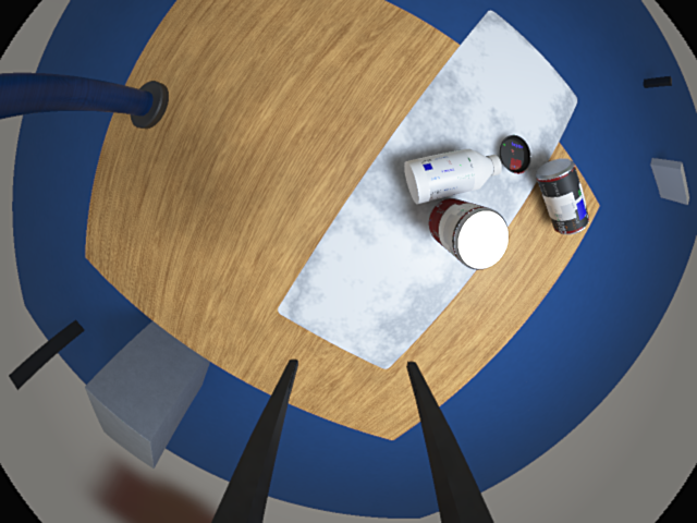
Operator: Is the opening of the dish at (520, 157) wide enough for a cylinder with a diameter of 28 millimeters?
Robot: yep
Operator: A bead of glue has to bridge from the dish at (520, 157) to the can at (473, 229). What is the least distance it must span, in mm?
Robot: 89 millimeters
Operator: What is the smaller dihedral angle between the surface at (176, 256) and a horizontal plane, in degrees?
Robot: 0°
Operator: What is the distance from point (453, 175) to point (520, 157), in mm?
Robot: 162 millimeters
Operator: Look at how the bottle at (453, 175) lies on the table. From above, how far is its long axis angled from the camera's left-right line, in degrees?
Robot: 17°
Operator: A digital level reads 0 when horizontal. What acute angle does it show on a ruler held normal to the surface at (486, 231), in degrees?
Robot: 90°
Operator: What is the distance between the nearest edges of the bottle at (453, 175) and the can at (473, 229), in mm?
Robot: 8 millimeters
